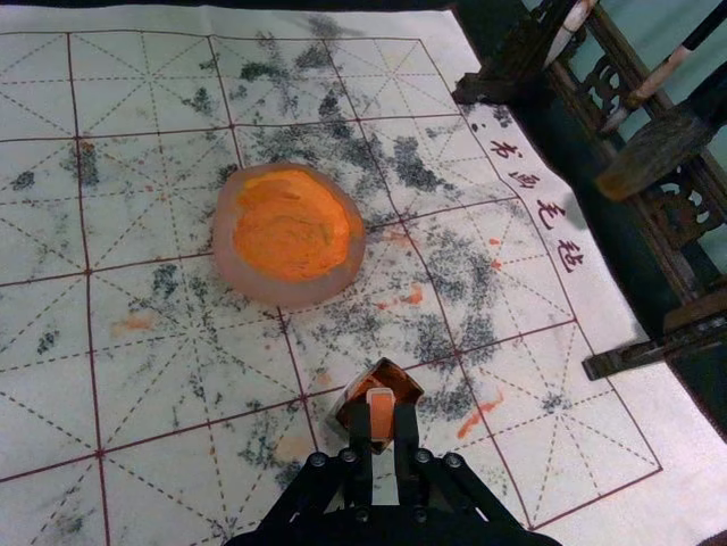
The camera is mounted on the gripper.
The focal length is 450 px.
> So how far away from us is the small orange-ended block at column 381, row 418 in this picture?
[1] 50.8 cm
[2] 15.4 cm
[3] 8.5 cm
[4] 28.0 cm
[2] 15.4 cm
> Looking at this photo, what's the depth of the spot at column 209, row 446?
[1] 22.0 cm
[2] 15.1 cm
[1] 22.0 cm
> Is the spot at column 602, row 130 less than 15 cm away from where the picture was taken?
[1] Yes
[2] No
[2] No
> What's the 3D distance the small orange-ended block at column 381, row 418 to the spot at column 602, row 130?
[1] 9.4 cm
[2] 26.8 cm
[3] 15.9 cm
[2] 26.8 cm
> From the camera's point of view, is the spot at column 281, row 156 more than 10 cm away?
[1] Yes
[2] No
[1] Yes
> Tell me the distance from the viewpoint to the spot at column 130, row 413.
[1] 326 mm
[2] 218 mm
[2] 218 mm
